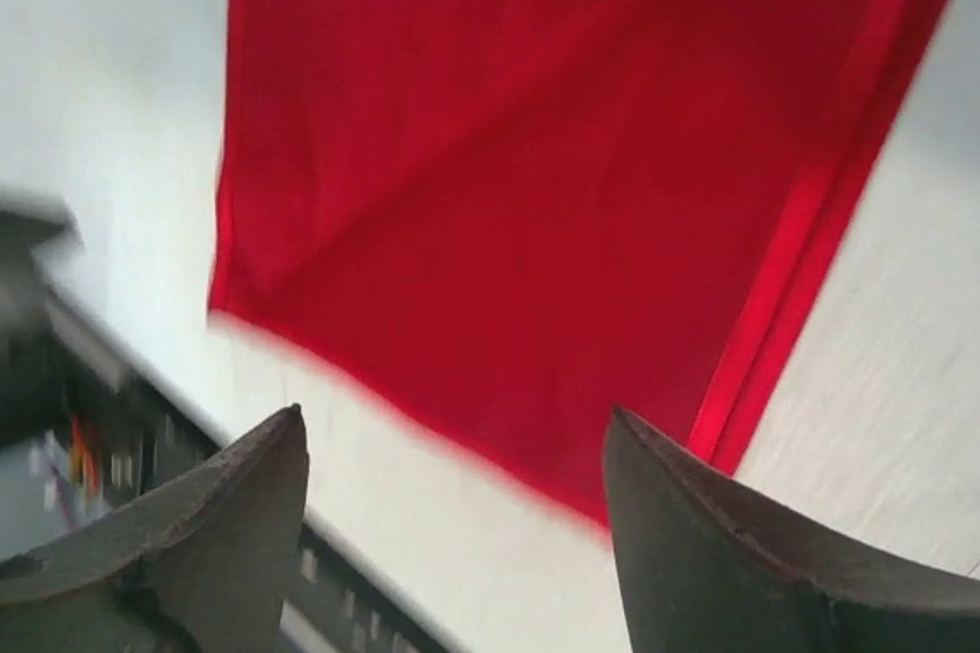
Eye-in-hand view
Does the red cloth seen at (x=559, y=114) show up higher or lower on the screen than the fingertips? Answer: higher
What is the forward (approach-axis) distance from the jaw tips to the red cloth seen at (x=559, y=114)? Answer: approx. 11.7 centimetres
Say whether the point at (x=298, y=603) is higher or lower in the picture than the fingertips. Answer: lower
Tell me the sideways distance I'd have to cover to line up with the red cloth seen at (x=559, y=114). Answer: 3.2 centimetres to the right
